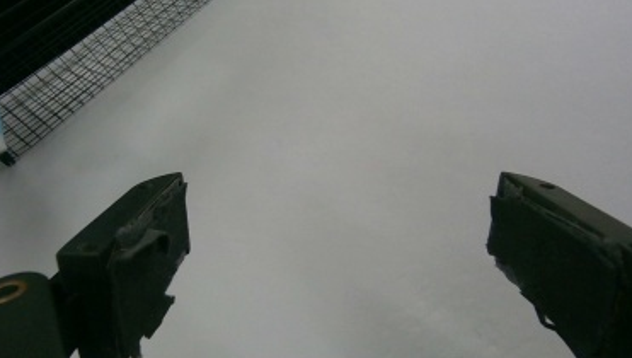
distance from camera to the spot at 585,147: 19.2 cm
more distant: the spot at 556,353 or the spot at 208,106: the spot at 208,106
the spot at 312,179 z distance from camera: 22.8 cm
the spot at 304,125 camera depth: 25.9 cm
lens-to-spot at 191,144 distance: 28.2 cm
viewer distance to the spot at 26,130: 36.5 cm
